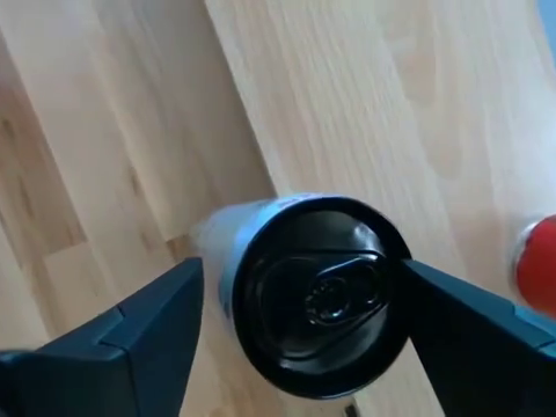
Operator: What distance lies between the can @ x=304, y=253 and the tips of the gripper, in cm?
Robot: 1.3 cm
